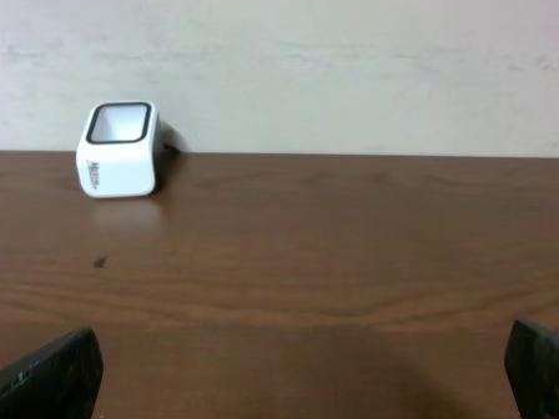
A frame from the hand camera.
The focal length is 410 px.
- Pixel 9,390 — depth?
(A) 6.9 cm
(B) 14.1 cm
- (A) 6.9 cm
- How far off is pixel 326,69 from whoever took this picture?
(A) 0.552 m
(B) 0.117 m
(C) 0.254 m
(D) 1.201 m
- (A) 0.552 m
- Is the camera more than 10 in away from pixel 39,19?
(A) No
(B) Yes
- (B) Yes
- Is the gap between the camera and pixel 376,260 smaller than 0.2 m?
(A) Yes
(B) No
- (B) No
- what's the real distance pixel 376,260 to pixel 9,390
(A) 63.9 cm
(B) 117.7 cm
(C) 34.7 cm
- (C) 34.7 cm
